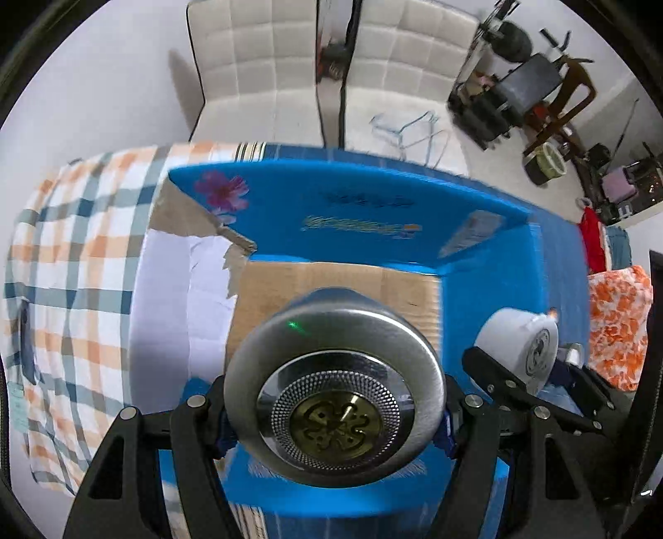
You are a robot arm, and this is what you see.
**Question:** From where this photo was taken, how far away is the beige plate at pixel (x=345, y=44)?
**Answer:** Beige plate not visible

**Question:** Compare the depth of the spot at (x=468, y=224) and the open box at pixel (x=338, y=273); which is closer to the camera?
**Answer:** The spot at (x=468, y=224)

